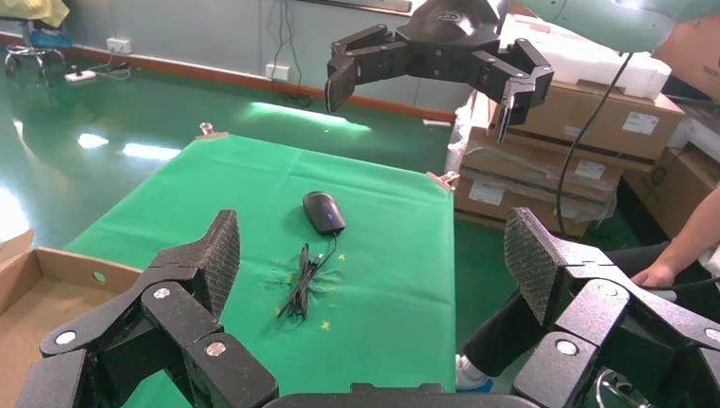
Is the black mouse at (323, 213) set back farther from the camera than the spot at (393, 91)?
no
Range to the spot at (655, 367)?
Its depth is about 9.8 centimetres.
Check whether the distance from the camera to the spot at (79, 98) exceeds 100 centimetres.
yes
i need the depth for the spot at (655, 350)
I'd say 9.7 centimetres.
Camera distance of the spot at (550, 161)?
174.6 centimetres.
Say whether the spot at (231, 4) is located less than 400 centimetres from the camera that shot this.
yes
